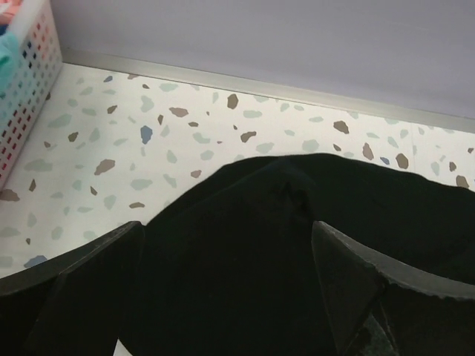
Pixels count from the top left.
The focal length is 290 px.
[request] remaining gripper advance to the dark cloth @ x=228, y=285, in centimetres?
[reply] 1.9 cm
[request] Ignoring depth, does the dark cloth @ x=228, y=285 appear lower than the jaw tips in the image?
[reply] yes
